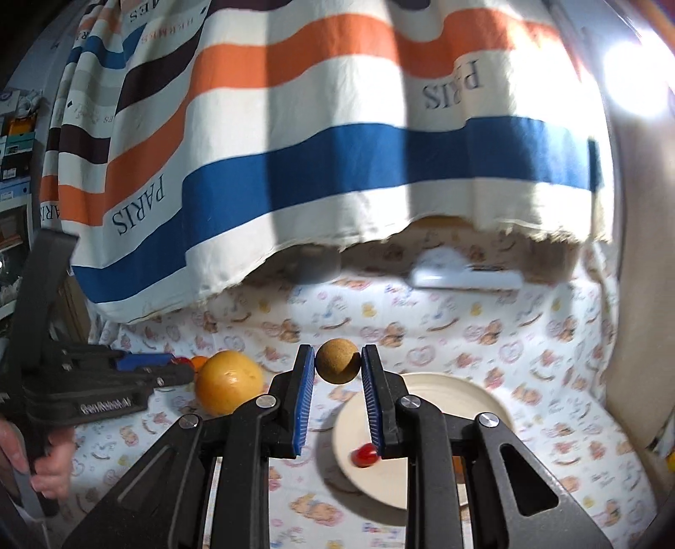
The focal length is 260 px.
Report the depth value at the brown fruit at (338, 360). Depth: 12.1 cm.
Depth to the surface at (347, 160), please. 21.2 cm, roughly.
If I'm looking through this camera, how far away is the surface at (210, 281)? Approximately 21.3 cm.
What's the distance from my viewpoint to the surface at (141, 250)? The depth is 29.2 cm.
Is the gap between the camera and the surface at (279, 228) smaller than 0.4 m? Yes.
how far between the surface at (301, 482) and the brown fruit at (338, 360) That's roughly 18.1 cm.
